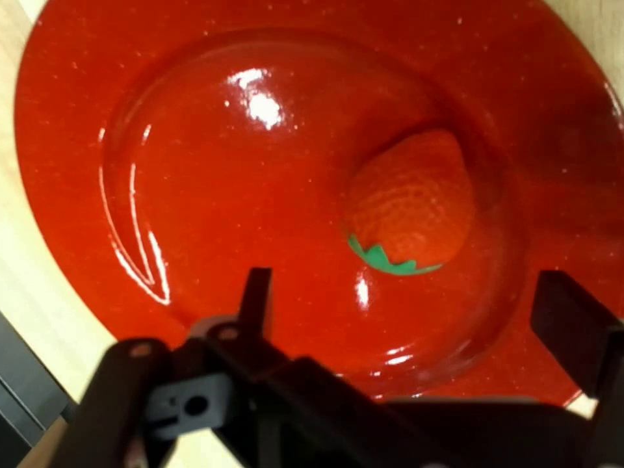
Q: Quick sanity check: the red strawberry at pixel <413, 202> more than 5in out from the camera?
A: Yes
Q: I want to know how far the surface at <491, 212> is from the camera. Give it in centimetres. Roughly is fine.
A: 17
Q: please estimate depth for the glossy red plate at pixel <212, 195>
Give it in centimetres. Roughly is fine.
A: 22
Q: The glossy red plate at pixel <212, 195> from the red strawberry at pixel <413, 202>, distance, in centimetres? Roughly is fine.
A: 10
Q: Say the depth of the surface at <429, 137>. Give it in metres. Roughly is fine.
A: 0.16
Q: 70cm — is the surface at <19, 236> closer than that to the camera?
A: Yes
